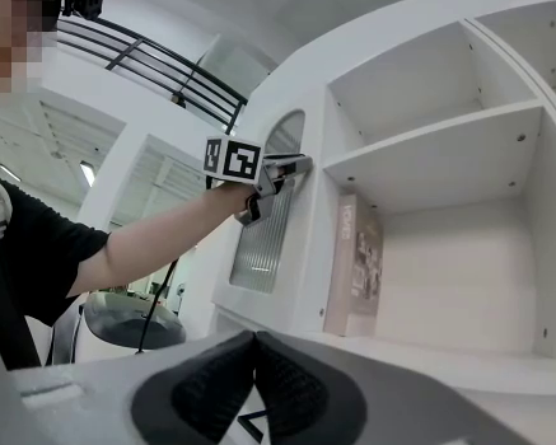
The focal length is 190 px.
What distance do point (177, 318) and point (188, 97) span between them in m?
2.40

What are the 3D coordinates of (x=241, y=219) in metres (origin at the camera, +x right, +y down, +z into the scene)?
(-0.071, -0.007, 0.364)

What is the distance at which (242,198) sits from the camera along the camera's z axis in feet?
1.07

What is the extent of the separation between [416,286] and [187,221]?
0.48 meters

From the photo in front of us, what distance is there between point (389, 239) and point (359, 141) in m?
0.31

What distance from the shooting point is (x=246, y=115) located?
2.06 metres

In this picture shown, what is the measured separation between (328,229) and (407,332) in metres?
0.29

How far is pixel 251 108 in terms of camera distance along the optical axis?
6.622 feet

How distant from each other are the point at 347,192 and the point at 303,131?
192mm

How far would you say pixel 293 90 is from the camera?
1.32m

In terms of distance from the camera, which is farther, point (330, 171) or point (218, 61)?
point (218, 61)

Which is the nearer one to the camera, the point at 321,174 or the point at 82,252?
the point at 82,252

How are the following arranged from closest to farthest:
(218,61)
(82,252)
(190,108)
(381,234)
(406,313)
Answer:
(82,252) → (406,313) → (381,234) → (190,108) → (218,61)

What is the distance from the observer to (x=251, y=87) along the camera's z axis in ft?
11.75

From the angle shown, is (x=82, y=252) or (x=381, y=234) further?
(x=381, y=234)

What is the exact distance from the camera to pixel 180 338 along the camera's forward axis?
2.503 ft

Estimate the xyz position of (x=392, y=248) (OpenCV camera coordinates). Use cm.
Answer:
(28.8, 6.2, 45.0)

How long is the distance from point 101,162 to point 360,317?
370.9 centimetres

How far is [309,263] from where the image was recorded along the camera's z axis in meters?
0.32

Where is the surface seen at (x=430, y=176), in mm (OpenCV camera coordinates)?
(296, -92, 325)

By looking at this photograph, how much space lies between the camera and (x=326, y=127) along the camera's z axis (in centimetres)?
43.3

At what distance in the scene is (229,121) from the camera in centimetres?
226.7

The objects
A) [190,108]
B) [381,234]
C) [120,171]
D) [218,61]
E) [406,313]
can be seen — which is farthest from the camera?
[218,61]
